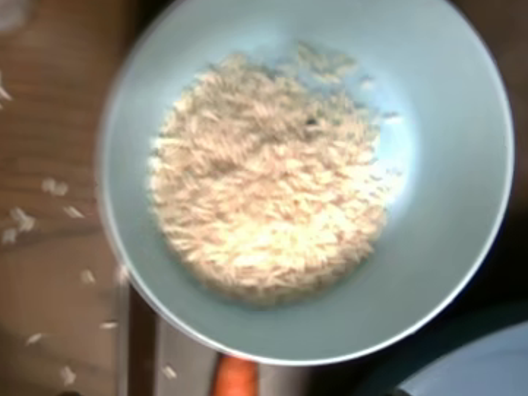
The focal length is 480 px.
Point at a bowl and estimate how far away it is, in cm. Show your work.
Location: (392, 25)
Opposite edges: (98, 174), (511, 174)
Size in pixels = 511 - 98 = 413 px
Physical size ~ 11.9 cm
Depth = focal length * physical size / size in pixels = 480 * 11.9 / 413 = 13.8 cm
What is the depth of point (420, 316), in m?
0.151
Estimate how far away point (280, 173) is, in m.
0.167
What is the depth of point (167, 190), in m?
0.166
